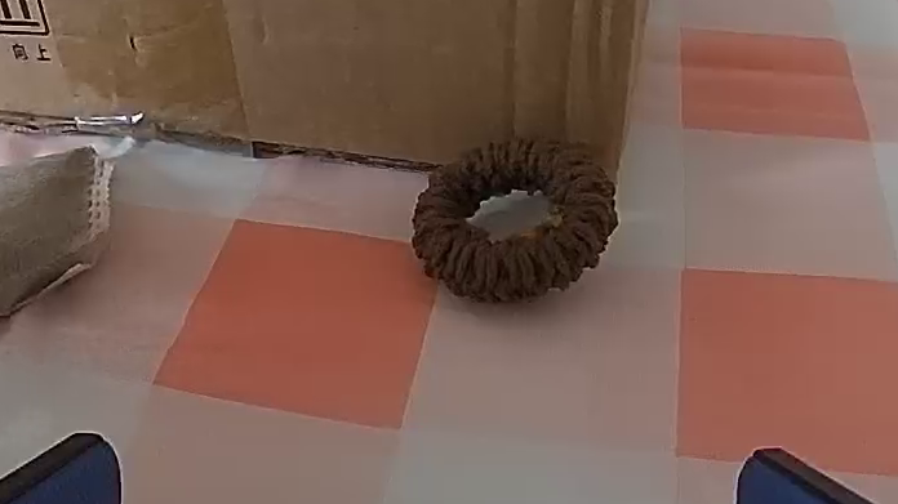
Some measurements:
- Trimming one side off the image so that the part of the box seen at (310, 14) is cut out, which side goes, the right or left?
A. right
B. left
- B. left
- For the longest reach from an image edge to the box seen at (310, 14), should the arm enter from the right or left edge?
A. left
B. right
- B. right
